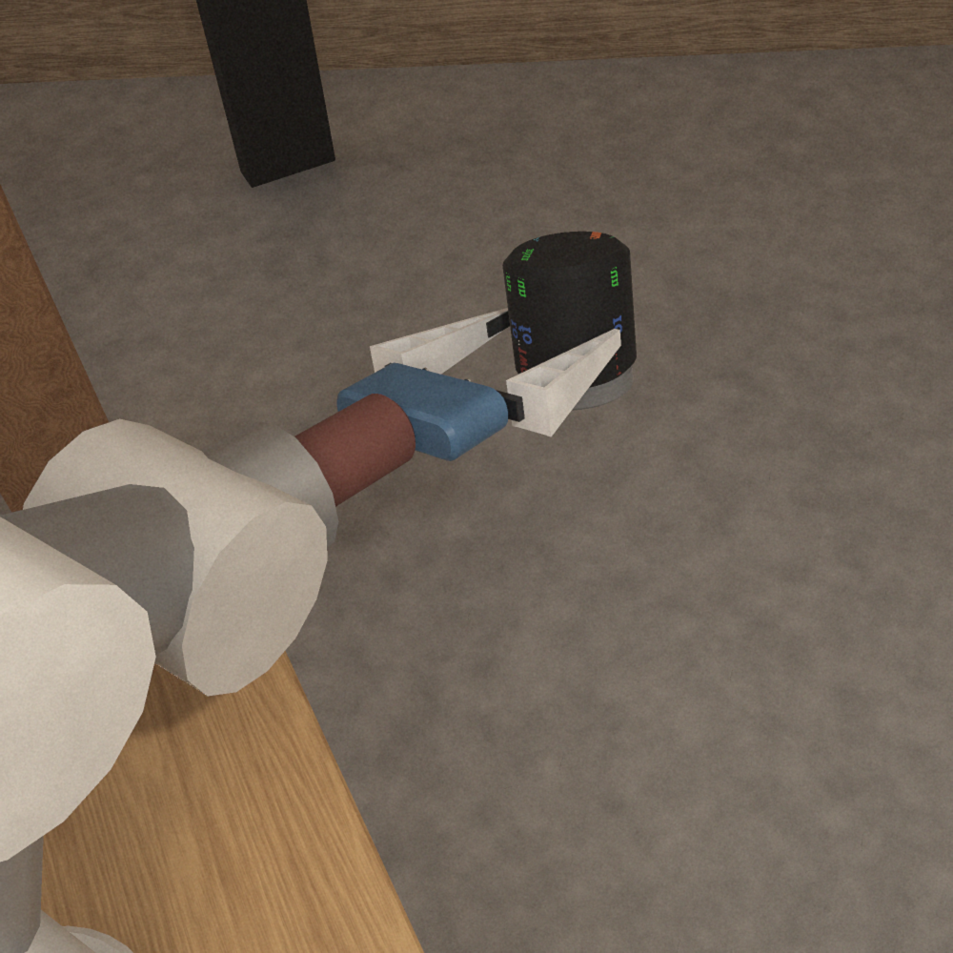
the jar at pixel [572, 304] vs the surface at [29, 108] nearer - the jar at pixel [572, 304]
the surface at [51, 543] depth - 0.380 meters
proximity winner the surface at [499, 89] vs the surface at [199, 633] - the surface at [199, 633]
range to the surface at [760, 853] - 1.405 meters
